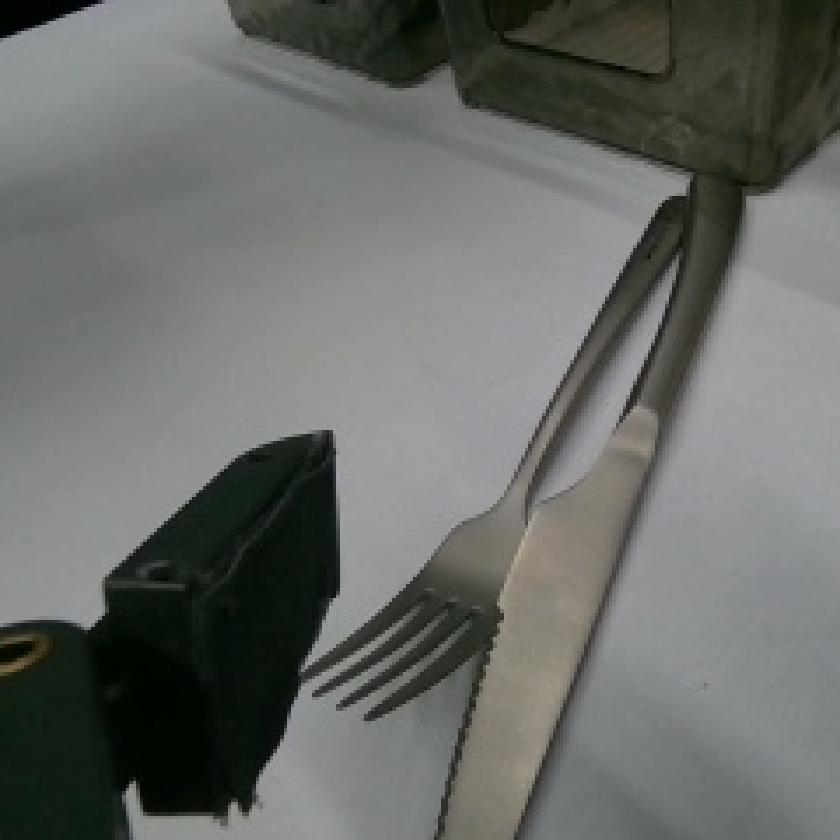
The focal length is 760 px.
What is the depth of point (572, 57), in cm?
26.0
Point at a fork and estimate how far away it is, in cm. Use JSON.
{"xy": [442, 614], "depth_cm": 16.2}
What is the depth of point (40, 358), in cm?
24.6
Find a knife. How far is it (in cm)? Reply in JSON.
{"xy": [561, 579], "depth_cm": 16.3}
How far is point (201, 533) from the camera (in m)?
0.07
